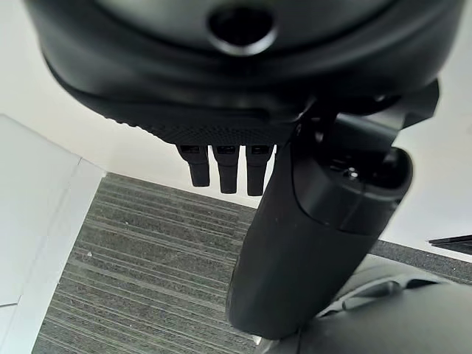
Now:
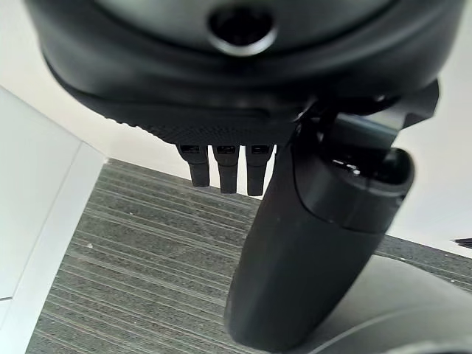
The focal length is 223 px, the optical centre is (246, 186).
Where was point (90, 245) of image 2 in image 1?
[89, 254]
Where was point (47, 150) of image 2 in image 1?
[48, 167]
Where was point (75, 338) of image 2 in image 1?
[76, 340]
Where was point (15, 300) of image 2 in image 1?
[20, 306]
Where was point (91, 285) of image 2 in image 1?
[90, 290]
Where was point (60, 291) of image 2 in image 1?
[62, 297]
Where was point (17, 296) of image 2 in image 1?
[21, 302]
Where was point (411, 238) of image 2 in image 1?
[391, 240]
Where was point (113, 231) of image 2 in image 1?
[110, 239]
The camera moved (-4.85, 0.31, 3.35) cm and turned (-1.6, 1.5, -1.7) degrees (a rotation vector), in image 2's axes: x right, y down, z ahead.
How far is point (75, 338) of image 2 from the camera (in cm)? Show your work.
Match in image 1: (76, 340)
Lens distortion: small
Without the rotation = (76, 340) rotated by (1.6, -1.5, 1.7) degrees = (65, 329)
Parallax in x = 65 − 75 = -10 px
Pixels from centre = 65 − 246 = -181 px
Depth = (focal length × move right − pixels from centre × move ahead) / parallax = (223 × (-4.85) − (-181) × 3.35) / (-10) = (-1081.55 − (-606.35)) / (-10) = -475.2 / (-10) = 47.5 cm
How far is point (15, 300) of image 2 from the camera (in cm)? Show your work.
Match in image 1: (20, 306)
Lens distortion: too large to triangulate
Depth by eye ≈ 44.5 cm
